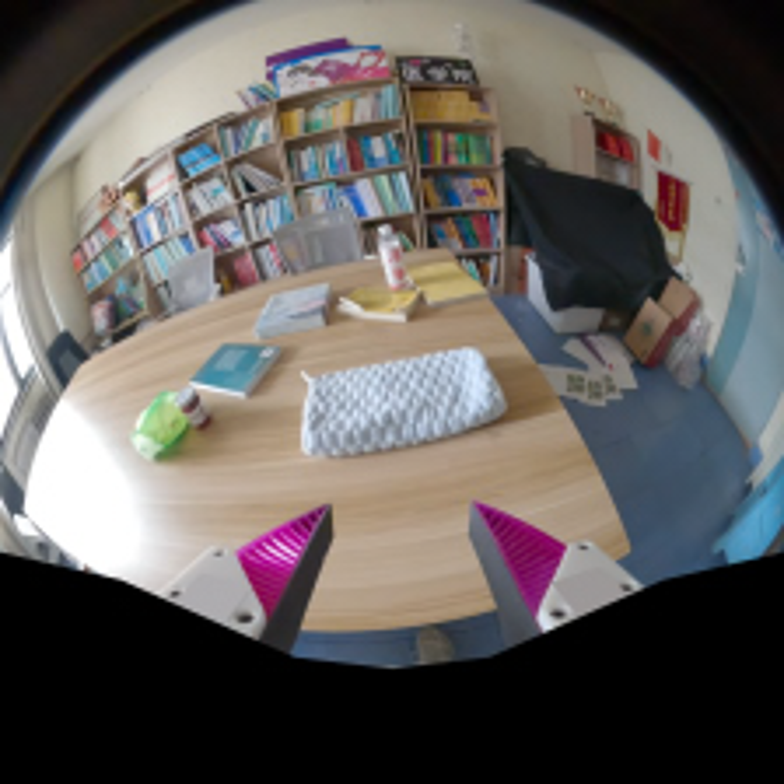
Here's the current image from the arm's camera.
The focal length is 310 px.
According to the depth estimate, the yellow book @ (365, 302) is 84.0 cm from the camera.
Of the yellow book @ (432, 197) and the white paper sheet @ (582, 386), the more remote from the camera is the yellow book.
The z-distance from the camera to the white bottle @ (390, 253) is 80.2 cm.
